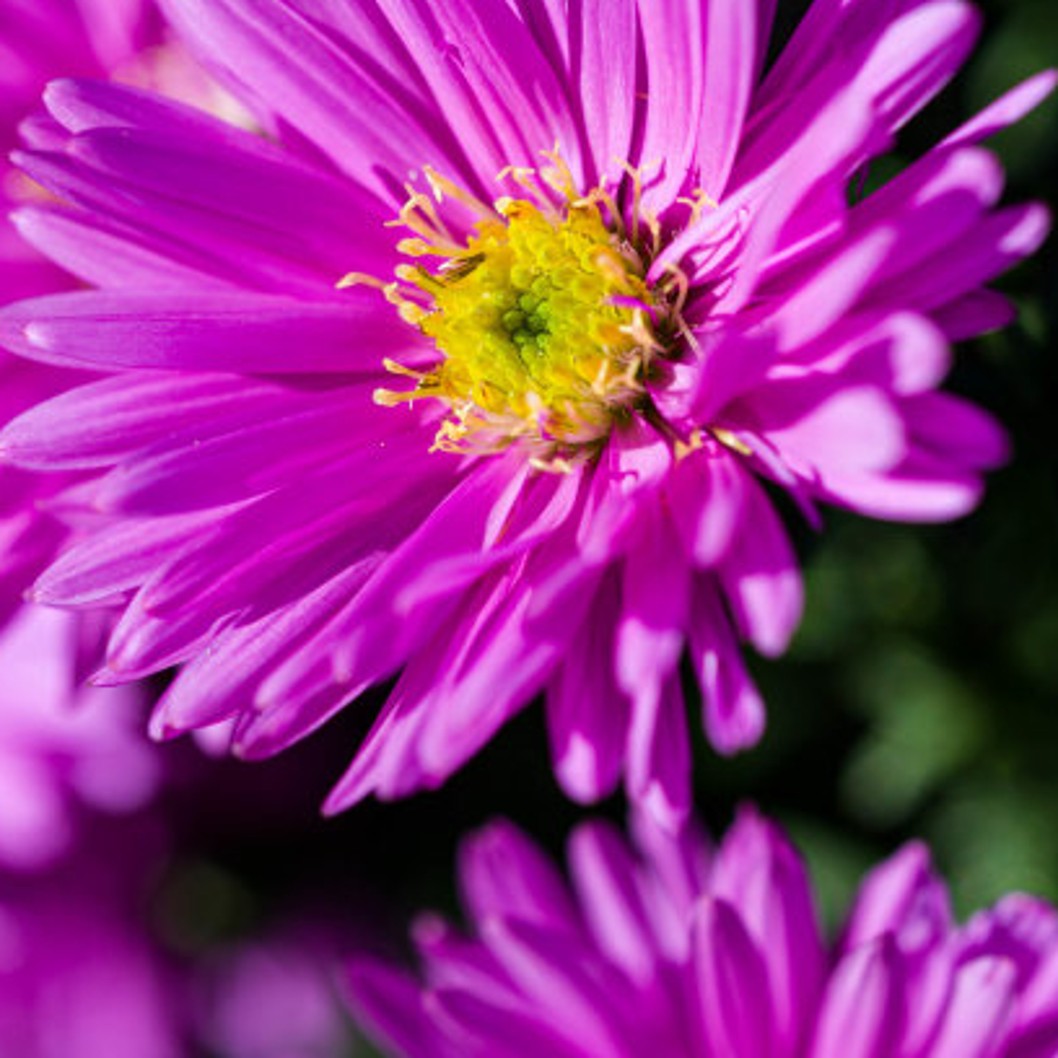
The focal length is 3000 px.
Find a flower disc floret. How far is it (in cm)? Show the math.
Location: (530, 322)
Opposite edges: (421, 195), (595, 449)
Span in the image = √((595 − 421)² + (449 − 195)²) = 308 px
Real span ≈ 1.1 cm
Distance = focal length × real span / span in the image = 3000 × 1.1 / 308 = 10.7 cm
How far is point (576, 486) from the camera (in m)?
0.10
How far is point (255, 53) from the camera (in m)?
0.10
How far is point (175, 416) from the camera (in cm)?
9.9
